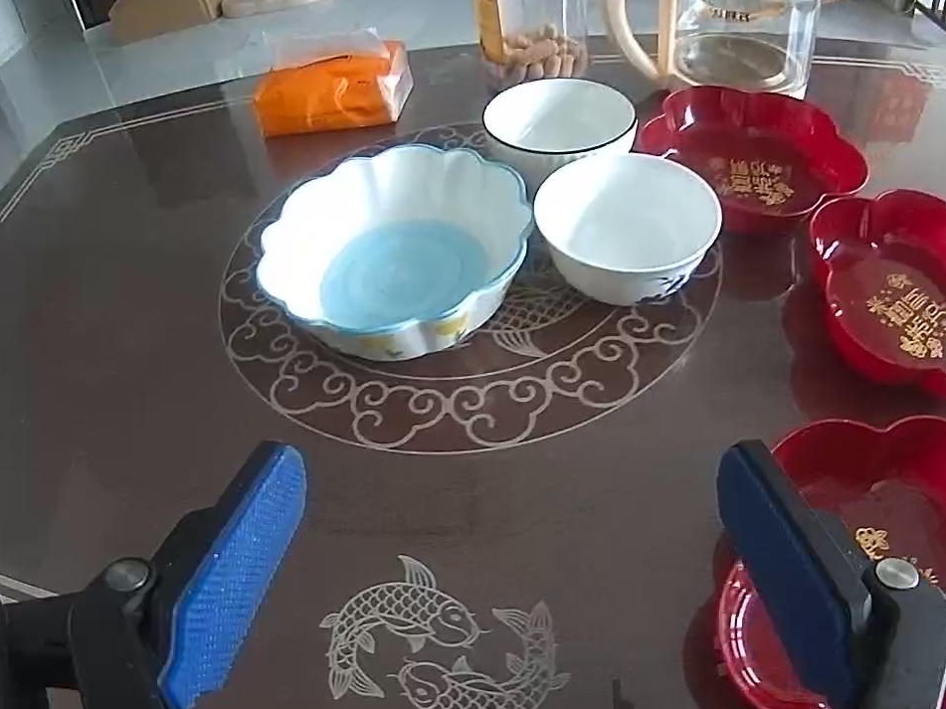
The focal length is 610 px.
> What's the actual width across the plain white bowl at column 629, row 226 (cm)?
roughly 10.8 cm
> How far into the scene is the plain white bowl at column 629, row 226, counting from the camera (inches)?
roughly 15.4 in
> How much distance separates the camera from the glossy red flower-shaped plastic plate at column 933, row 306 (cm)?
roughly 34.0 cm
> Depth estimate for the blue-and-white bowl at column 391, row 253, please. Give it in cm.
roughly 41.7 cm
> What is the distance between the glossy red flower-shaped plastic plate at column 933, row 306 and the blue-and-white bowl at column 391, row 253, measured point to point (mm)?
roughly 376 mm
